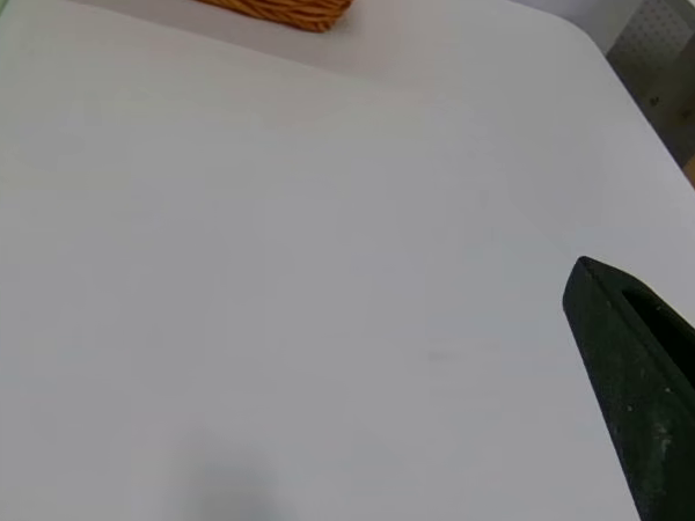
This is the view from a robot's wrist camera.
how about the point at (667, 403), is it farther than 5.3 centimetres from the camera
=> Yes
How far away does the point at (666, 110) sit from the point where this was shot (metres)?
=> 0.96
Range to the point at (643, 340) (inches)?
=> 4
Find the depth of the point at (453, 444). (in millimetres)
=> 259
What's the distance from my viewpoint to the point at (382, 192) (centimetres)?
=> 36
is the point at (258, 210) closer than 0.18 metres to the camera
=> No
